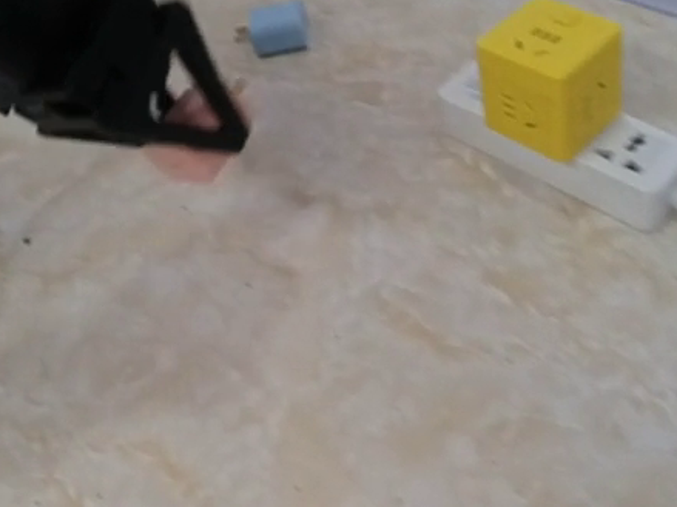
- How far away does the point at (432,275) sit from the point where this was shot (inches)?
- 17.0in
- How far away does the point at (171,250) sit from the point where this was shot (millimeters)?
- 490mm
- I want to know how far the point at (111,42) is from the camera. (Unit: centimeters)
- 29.3cm
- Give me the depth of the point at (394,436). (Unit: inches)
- 14.6in
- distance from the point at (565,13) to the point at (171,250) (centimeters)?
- 27.4cm
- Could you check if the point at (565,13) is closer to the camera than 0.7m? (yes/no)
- Yes
